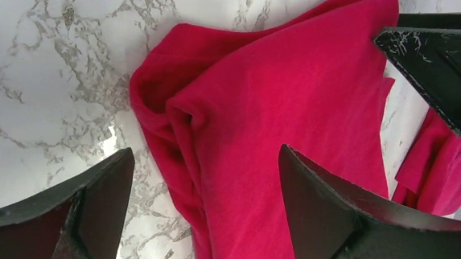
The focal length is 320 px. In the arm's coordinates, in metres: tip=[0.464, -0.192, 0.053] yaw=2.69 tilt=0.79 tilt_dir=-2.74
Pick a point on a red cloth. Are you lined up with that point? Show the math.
Red cloth: pixel (220, 96)
Spot straight below the gripper: (201, 153)
Error right in the picture ~ 0.009 m
Error up in the picture ~ 0.028 m
Picture right, in the arm's axes = (cos(yaw), sin(yaw)) = (cos(2.69), sin(2.69)) = (-0.900, 0.436)
Picture up, in the arm's axes = (-sin(yaw), cos(yaw)) = (-0.436, -0.900)
Move = error right * picture right + error up * picture up = 0.009 * (-0.900, 0.436) + 0.028 * (-0.436, -0.900) = (-0.020, -0.021) m
Target = tip + move = (0.464, -0.192) + (-0.020, -0.021) = (0.444, -0.213) m
Length of the move = sqrt((-0.020)**2 + (-0.021)**2) = 0.029 m
Lined up (within 0.02 m)? 0.029 >= 0.02, so no
